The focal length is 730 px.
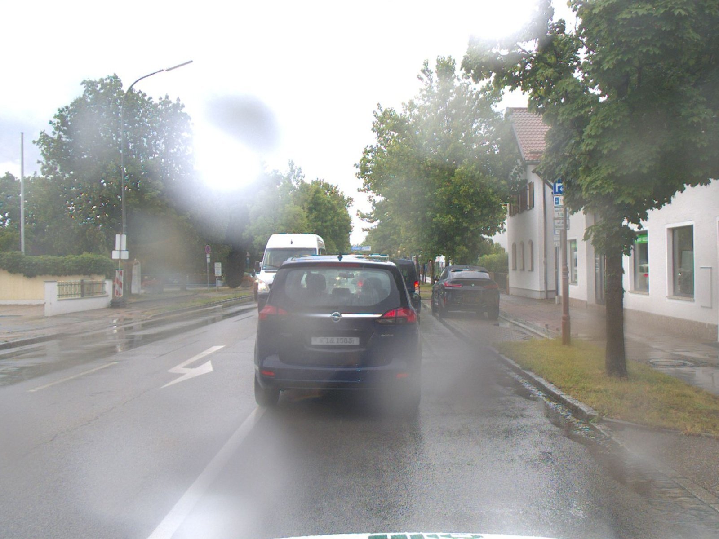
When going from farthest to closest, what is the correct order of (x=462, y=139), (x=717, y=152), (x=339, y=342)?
1. (x=462, y=139)
2. (x=717, y=152)
3. (x=339, y=342)

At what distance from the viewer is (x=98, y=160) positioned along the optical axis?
1505 inches

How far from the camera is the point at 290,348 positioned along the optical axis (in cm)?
723

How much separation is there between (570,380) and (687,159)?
2.98 metres

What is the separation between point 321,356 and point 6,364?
27.6 meters

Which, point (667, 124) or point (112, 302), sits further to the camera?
point (112, 302)

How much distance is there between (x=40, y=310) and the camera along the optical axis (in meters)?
28.8

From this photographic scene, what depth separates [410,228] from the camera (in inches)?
1637

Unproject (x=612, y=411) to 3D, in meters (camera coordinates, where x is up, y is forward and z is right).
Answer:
(-1.41, 7.45, 2.63)

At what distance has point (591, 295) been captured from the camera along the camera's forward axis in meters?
25.0

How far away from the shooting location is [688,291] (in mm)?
17046

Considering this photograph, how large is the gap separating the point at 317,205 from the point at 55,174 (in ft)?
112

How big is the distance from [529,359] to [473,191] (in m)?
22.1

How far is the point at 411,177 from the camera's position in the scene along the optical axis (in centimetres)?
3457

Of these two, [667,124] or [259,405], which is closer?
[259,405]

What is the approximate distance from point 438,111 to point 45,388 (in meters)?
32.7

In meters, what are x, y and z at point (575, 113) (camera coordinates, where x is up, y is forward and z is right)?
(1.78, 8.62, 2.60)

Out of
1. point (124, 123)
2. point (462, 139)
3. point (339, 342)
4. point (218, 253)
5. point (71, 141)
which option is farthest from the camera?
point (218, 253)

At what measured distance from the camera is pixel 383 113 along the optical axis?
38951 mm

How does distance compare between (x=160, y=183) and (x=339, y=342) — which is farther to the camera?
(x=160, y=183)

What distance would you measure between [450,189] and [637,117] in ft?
80.3

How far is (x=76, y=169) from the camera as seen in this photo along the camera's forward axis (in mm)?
36499

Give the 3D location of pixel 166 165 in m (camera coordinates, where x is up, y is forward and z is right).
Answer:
(5.11, 37.89, -9.95)
